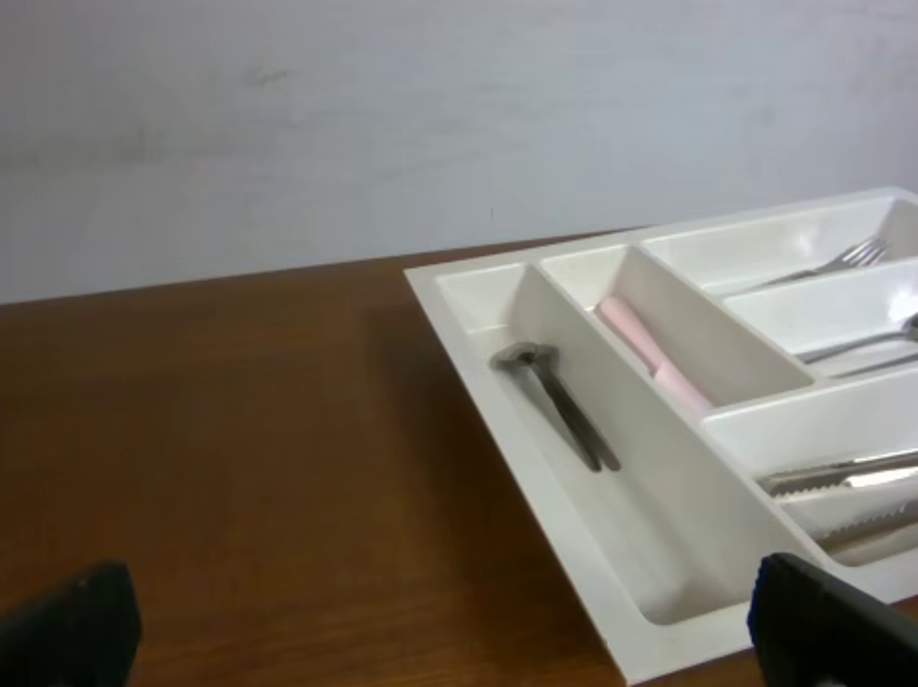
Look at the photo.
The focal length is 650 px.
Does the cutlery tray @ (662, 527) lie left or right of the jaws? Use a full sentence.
With respect to the fingers, the cutlery tray @ (662, 527) is located on the right.
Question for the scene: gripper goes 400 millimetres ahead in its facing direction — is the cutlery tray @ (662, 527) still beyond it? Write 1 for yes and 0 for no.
0
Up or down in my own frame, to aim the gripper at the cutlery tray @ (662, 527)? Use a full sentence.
To aim directly at the cutlery tray @ (662, 527), the end effector must shift, in its own frame, down.
